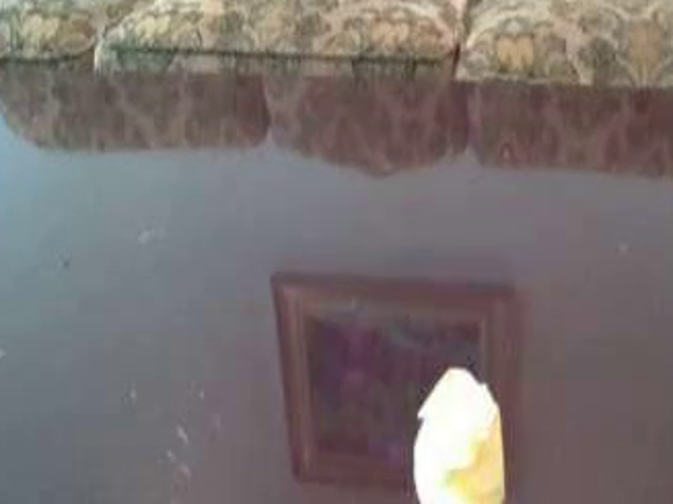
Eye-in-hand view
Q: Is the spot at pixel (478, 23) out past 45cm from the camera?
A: yes
